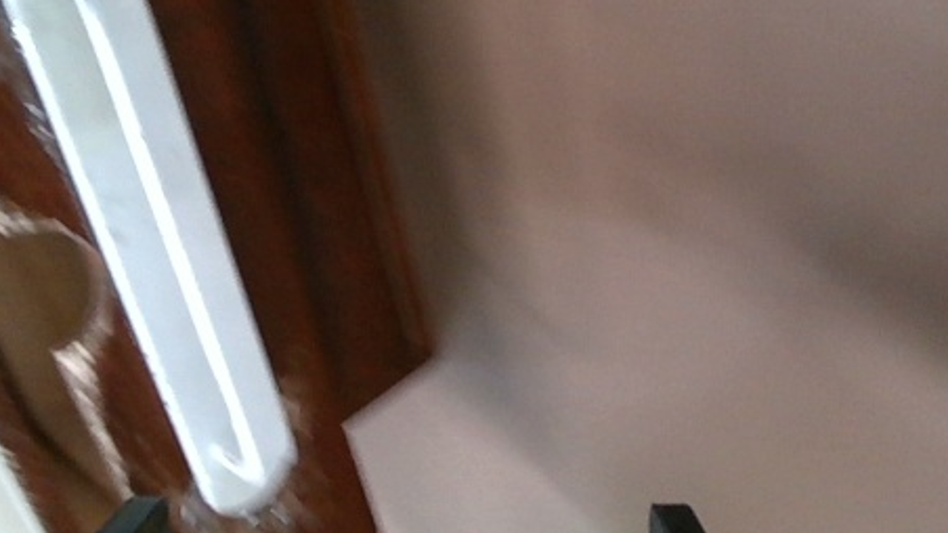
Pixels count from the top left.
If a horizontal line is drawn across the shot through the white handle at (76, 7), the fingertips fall below it.
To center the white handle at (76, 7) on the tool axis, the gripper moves 11.0 centimetres to the left and 10.1 centimetres up.
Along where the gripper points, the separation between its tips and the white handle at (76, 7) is 11.3 centimetres.
